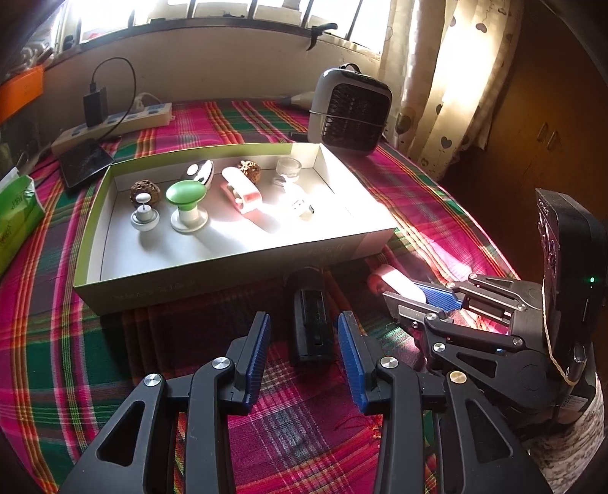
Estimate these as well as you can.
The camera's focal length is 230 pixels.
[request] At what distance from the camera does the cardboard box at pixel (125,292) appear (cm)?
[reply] 11cm.
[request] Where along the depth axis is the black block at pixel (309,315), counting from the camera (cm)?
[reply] 13cm.
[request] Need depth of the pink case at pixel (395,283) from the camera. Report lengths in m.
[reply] 0.17m.
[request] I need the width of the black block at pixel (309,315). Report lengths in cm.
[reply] 2cm.
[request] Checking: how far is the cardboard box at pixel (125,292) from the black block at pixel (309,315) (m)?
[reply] 0.11m.
